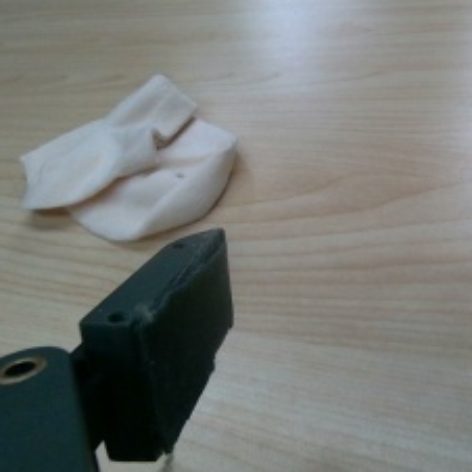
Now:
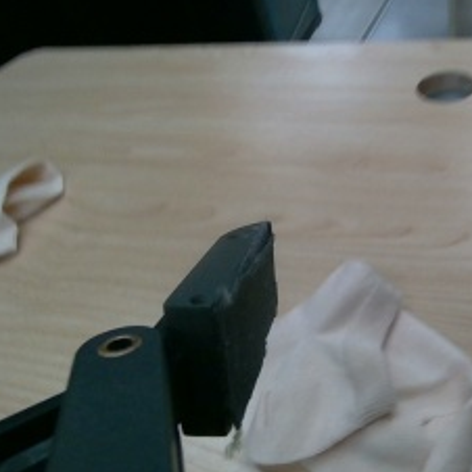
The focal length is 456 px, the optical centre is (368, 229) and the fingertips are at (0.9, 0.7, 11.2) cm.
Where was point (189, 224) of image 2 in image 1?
[39, 86]
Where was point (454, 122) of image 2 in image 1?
[306, 8]
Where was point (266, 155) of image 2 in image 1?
[127, 39]
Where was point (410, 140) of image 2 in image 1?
[258, 21]
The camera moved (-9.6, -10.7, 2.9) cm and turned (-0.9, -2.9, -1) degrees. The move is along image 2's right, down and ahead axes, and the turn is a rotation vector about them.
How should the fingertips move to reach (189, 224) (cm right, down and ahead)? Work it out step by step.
Same point in image 1: (39, 86)
Lens distortion: small
Corrected for the turn = (39, 86) rotated by (0.9, 2.9, 1) degrees = (74, 78)
Parallax in y = 78 - 224 = -146 px
Pixels from centre = 78 - 229 = -151 px
Depth = (focal length · move down - pixels from centre · move ahead) / parallax = (456 · (-10.7) - (-151) · 2.9) / (-146) = (-4879.2 - (-437.9)) / (-146) = -4441.3 / (-146) = 30.4 cm
Right of the camera ≈ -12.1 cm
Down from the camera ≈ -0.3 cm
Offset = (right, down, depth) - fingertips = (-12.1, -0.3, 30.4) - (0.9, 0.7, 11.2) = (-13.0, -1.0, 19.2) cm
Between the fingers? no
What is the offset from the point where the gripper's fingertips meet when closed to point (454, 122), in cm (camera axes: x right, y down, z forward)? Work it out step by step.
Same point in image 1: (306, 8)
Lens distortion: small
Corrected for the turn = (306, 8) rotated by (0.9, 2.9, 1) degrees = (333, -1)
Parallax in y = -1 - 122 = -123 px
Pixels from centre = -1 - 229 = -230 px
Depth = (focal length · move down - pixels from centre · move ahead) / parallax = (456 · (-10.7) - (-230) · 2.9) / (-123) = (-4879.2 - (-667)) / (-123) = -4212.2 / (-123) = 34.2 cm
Right of the camera = (x - centre x) · depth / focal length = (454 - 368) · 34.2 / 456 = 6.5 cm
Down from the camera = (y - centre y) · depth / focal length = (122 - 229) · 34.2 / 456 = -8.0 cm
Offset = (right, down, depth) - fingertips = (6.5, -8.0, 34.2) - (0.9, 0.7, 11.2) = (5.6, -8.7, 23.0) cm
Between the fingers? no
